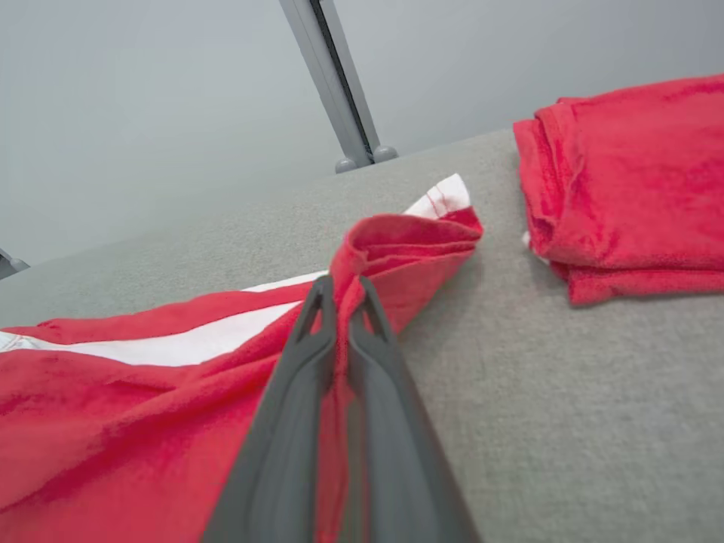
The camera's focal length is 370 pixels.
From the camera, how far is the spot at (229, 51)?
It's roughly 0.535 m from the lens.
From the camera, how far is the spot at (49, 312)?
It's roughly 0.342 m from the lens.
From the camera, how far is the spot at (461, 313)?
It's roughly 0.181 m from the lens.
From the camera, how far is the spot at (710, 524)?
It's roughly 0.105 m from the lens.
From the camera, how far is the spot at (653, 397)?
It's roughly 0.132 m from the lens.
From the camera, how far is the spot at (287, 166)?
It's roughly 0.662 m from the lens.
